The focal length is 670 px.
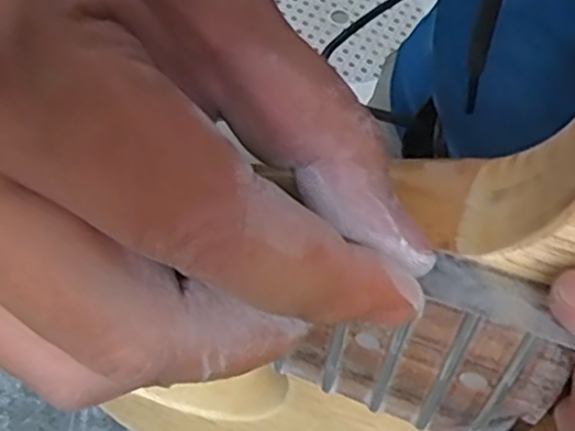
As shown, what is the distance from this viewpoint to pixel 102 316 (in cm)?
10.0

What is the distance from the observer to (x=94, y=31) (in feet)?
0.298

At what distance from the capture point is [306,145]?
0.121 meters

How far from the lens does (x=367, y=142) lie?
122 millimetres

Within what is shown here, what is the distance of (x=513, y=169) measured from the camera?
154 mm

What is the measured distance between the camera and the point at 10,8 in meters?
0.084

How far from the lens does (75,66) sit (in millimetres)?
87

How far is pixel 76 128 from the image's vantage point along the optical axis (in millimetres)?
87

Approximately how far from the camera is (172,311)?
10.5 cm
